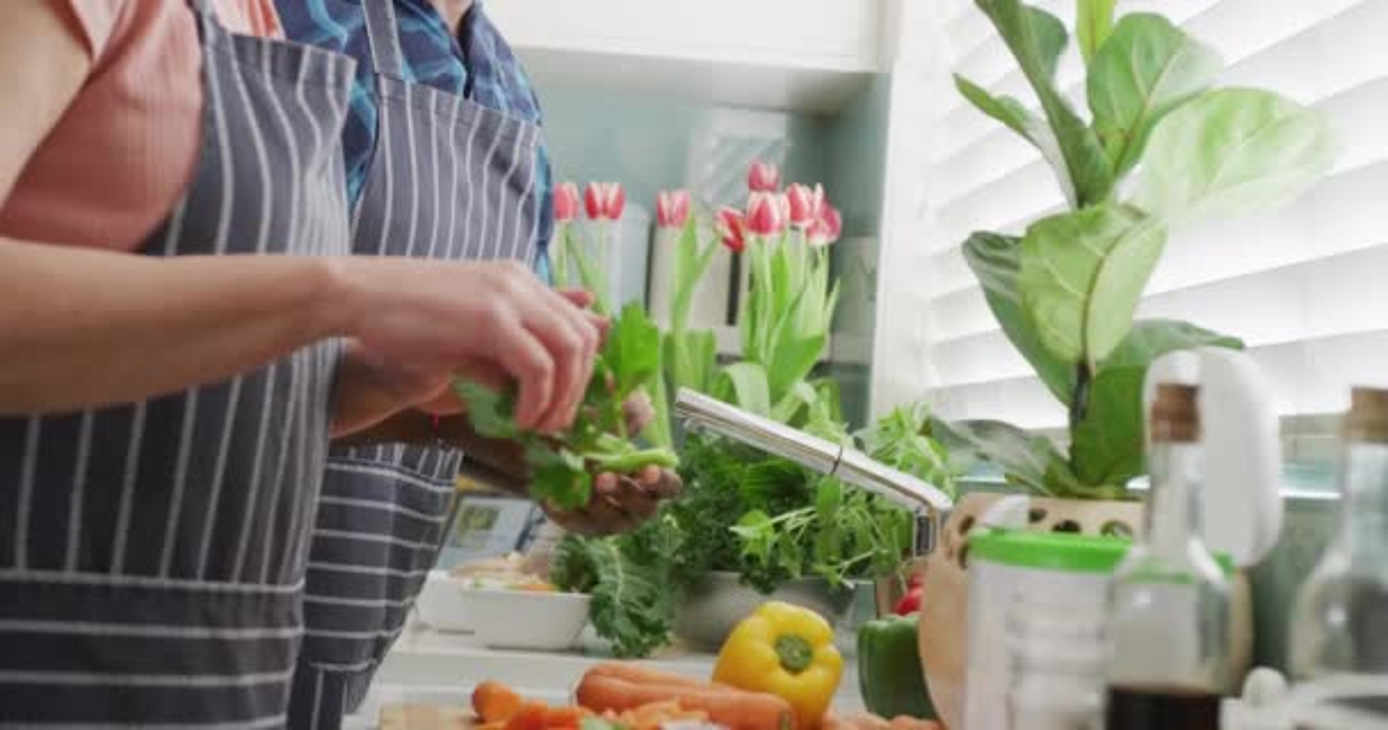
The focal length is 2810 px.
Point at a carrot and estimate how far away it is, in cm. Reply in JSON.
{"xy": [644, 674], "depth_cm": 185.2}
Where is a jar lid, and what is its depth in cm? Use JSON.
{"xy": [1055, 550], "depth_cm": 124.8}
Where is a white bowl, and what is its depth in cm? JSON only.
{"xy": [526, 619], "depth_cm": 217.3}
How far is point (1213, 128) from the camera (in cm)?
145.6
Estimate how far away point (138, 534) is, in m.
1.382
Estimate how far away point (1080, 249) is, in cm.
148.0
